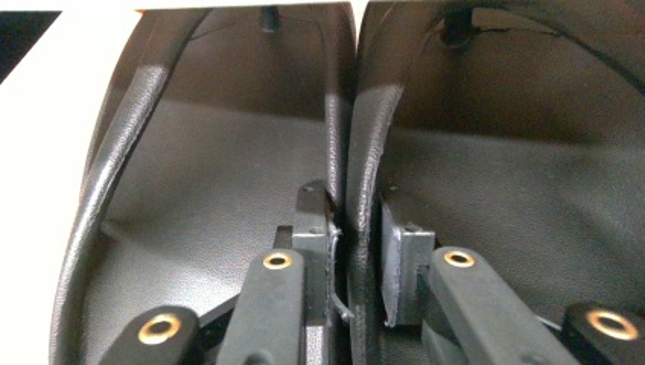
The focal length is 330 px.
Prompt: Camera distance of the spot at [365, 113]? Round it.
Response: Roughly 0.09 m from the viewpoint.

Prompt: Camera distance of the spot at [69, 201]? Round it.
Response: Roughly 0.26 m from the viewpoint.

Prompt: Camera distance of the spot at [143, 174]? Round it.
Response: Roughly 0.16 m from the viewpoint.

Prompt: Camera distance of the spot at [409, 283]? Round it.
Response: Roughly 0.07 m from the viewpoint.

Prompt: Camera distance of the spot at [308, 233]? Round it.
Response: Roughly 0.07 m from the viewpoint.

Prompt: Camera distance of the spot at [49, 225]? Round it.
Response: Roughly 0.26 m from the viewpoint.

